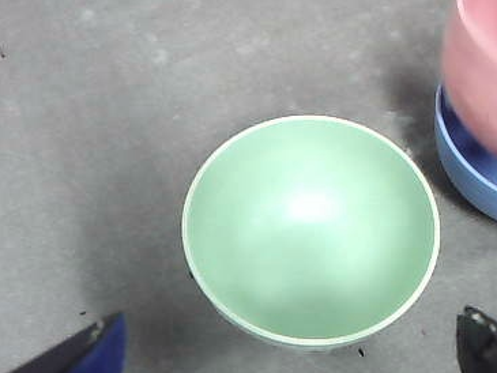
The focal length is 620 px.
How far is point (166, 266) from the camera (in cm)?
42.6
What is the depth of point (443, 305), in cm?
41.1
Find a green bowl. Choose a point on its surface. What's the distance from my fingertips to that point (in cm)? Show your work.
Where the fingertips would meet: pixel (291, 329), depth ≈ 13.3 cm
Green bowl: pixel (311, 217), depth ≈ 43.2 cm
Ahead = object depth − fingertip depth = 43.2 − 13.3 = 29.9 cm
Right of the fingertips ≈ 1.3 cm
Down from the fingertips ≈ -1.8 cm
Straight-line distance = √(ahead² + right² + down²) = √(29.9² + 1.3² + (-1.8)²) = 30.0 cm
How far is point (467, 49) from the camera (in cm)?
34.2
